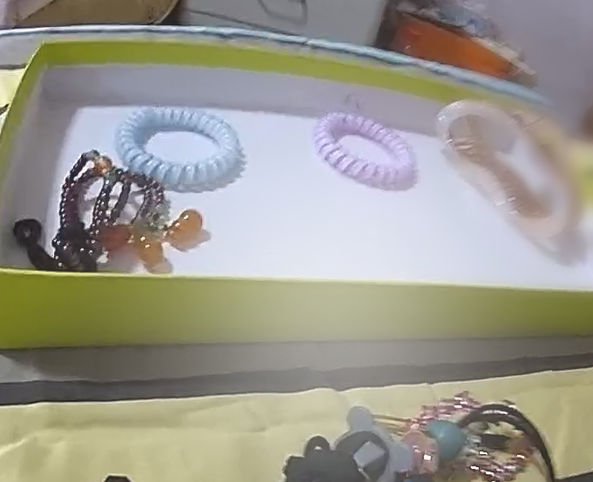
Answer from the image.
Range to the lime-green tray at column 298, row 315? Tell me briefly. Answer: It's roughly 15.5 cm from the lens.
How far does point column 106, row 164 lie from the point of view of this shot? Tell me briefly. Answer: Around 17.1 cm.
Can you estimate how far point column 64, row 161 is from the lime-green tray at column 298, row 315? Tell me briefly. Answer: Approximately 12.0 cm.
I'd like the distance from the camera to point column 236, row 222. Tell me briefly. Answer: It's 19.9 cm away.
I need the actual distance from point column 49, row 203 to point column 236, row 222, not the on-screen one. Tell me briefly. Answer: Estimated: 7.1 cm.
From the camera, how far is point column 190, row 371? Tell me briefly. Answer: The camera is 15.1 cm from point column 190, row 371.
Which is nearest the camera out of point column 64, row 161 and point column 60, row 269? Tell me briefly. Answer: Should be point column 60, row 269.
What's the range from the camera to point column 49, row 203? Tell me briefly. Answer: I'd say 18.4 cm.
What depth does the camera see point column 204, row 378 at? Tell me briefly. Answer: It's roughly 15.0 cm from the lens.
